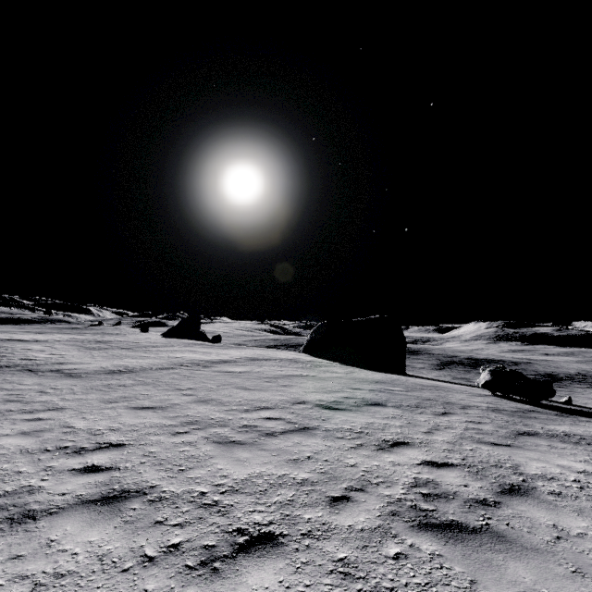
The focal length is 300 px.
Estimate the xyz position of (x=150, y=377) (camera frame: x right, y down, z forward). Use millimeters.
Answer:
(-6821, 3833, 13859)

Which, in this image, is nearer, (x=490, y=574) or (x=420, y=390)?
(x=490, y=574)

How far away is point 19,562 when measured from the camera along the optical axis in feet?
9.33

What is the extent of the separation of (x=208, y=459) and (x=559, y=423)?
34.0 feet

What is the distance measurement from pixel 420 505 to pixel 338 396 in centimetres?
734

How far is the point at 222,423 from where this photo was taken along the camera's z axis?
7461 mm

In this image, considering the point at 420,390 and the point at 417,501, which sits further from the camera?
the point at 420,390

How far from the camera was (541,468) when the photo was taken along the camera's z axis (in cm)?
538

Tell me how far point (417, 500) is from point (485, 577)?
130 centimetres

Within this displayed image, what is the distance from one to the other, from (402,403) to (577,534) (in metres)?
7.17

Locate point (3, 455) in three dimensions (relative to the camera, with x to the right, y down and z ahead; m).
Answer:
(-5.21, 2.84, 5.27)

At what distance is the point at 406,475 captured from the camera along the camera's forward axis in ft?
15.9

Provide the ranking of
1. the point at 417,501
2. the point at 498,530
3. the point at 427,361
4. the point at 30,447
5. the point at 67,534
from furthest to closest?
the point at 427,361 → the point at 30,447 → the point at 417,501 → the point at 498,530 → the point at 67,534

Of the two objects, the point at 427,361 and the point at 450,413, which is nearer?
the point at 450,413

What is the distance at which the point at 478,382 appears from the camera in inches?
579

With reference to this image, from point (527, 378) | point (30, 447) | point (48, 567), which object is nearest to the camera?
point (48, 567)

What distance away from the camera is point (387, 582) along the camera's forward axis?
272 centimetres

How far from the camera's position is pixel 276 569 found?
283cm

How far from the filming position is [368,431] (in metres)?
7.11

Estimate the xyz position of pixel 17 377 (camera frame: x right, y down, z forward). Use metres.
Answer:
(-12.43, 3.65, 13.20)

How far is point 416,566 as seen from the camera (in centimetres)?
292

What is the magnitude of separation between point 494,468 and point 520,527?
6.13 ft

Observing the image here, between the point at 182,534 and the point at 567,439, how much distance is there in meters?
9.03
